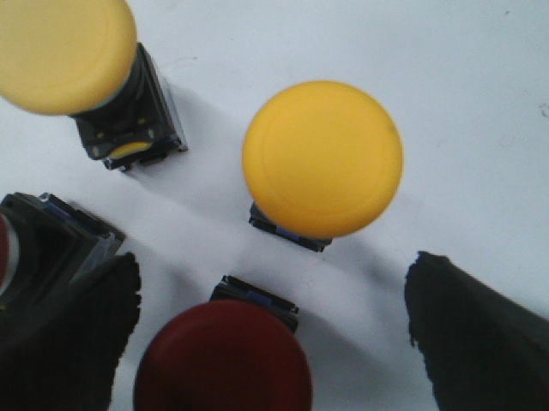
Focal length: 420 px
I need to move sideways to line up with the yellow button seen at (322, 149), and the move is 1.1 cm right.
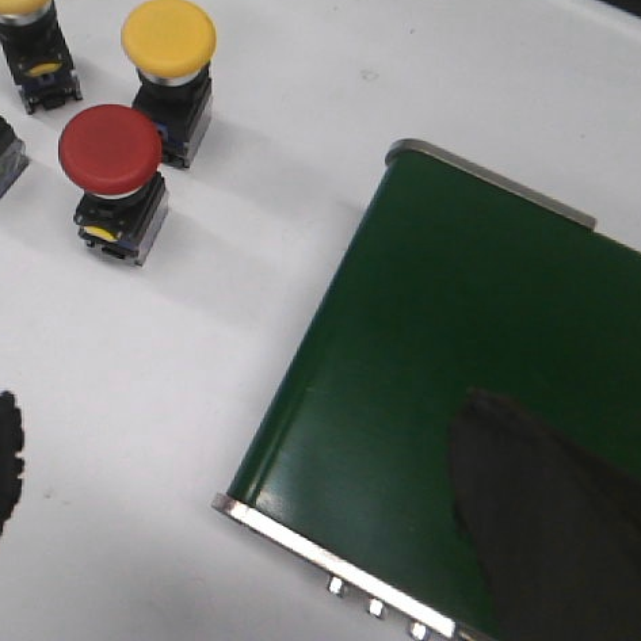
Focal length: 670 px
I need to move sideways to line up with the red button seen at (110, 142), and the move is 4.5 cm left.
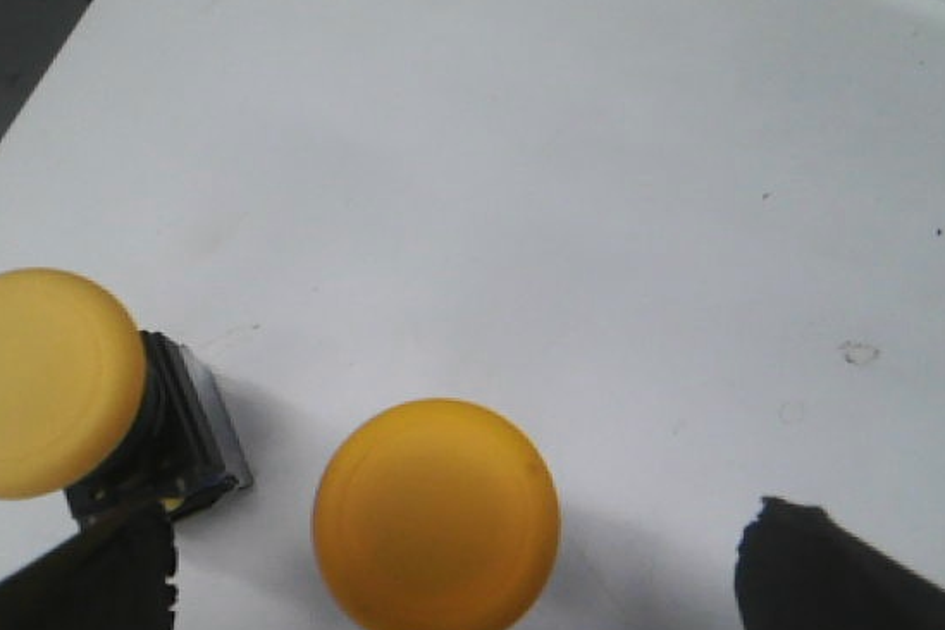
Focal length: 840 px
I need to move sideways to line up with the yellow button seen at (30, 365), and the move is 6.7 cm left.
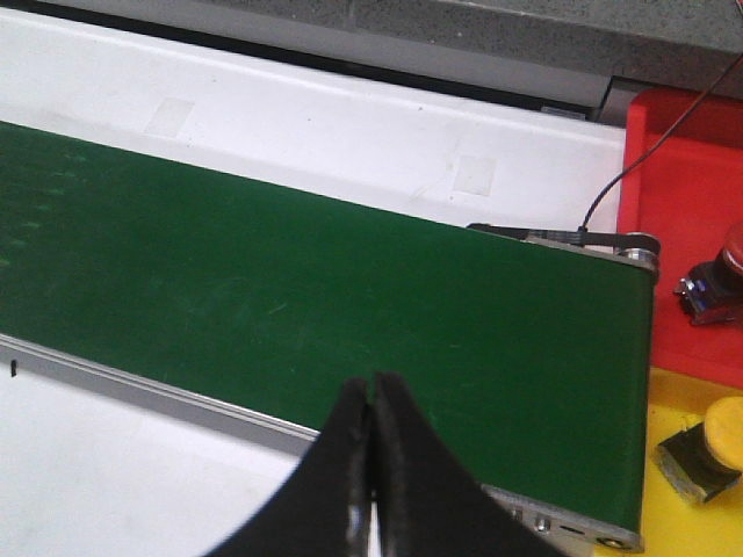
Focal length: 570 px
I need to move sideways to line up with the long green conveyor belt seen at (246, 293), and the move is 7.4 cm left.
